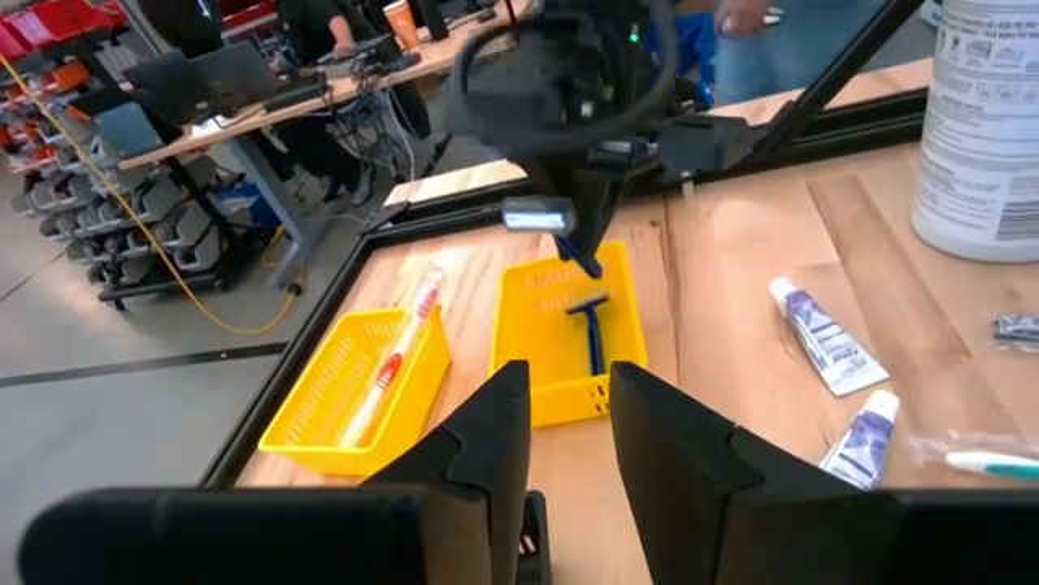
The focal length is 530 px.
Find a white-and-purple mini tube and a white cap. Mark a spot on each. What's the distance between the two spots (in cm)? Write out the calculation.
White-and-purple mini tube: at (849, 371), depth ~ 34.7 cm
White cap: at (882, 403), depth ~ 31.0 cm
Gap in the image plane ~ 1.5 cm
Depth gap = 34.7 - 31.0 = 3.7 cm
Total distance = sqrt(gap in the image plane**2 + depth gap**2) = sqrt(1.5**2 + 3.7**2) = 4.0 cm
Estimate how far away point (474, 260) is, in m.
0.614
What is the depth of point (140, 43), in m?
2.653
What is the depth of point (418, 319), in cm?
45.2
